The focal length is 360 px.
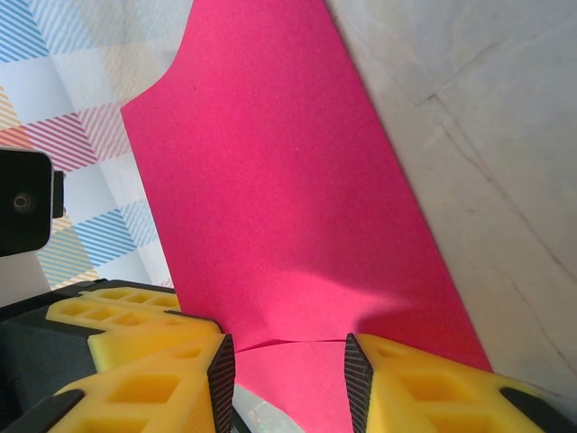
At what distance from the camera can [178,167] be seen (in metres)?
0.128

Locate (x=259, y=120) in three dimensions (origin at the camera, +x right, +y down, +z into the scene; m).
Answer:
(-0.006, -0.025, 0.091)

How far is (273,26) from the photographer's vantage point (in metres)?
0.076

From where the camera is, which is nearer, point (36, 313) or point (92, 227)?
point (36, 313)

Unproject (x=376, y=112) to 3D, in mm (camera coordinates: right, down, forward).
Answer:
(17, -19, 65)

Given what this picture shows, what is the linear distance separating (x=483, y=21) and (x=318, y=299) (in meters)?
0.074

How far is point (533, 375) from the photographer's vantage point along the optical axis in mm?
60

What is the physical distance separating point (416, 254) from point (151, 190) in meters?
0.111

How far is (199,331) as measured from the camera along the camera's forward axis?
0.384ft

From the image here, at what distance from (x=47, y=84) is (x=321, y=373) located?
636 mm

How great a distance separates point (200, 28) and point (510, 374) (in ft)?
0.351

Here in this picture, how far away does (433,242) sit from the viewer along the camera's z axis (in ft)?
0.218

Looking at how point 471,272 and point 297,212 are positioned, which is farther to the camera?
point 297,212

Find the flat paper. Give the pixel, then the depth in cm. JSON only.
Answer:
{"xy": [270, 199], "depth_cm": 9.8}

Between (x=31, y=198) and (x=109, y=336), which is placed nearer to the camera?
(x=109, y=336)

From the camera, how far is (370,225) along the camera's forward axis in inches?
2.99

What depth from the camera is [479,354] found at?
0.222ft

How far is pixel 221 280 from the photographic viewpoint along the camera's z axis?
0.129m
